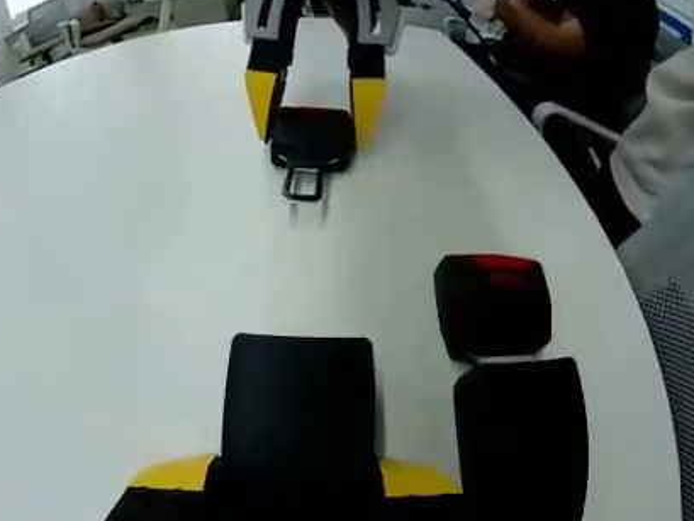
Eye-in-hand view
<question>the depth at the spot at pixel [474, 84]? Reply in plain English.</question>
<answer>About 14.1 inches.</answer>
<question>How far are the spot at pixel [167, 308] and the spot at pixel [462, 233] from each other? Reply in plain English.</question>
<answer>The distance is about 6.4 inches.</answer>
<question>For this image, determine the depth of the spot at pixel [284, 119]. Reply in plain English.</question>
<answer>The spot at pixel [284, 119] sits about 8.5 inches away.</answer>
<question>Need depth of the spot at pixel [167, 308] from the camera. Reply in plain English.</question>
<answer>6.0 inches from the camera.</answer>
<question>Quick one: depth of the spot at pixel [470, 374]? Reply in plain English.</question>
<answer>I'd estimate 5.0 inches.</answer>
